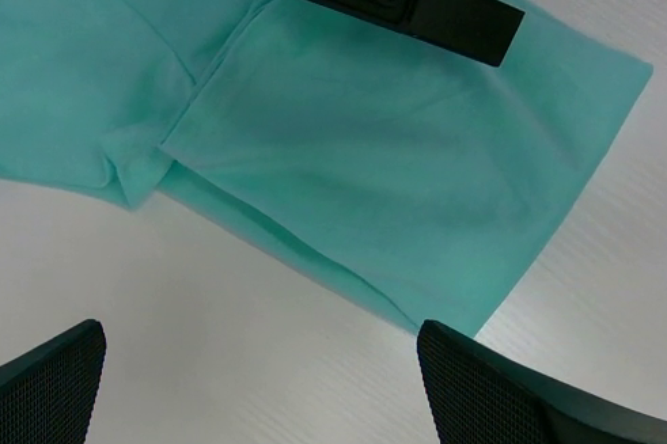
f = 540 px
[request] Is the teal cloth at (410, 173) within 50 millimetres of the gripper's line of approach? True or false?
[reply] False.
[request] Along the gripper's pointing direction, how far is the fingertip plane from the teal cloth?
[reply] 135 millimetres from the fingertips.
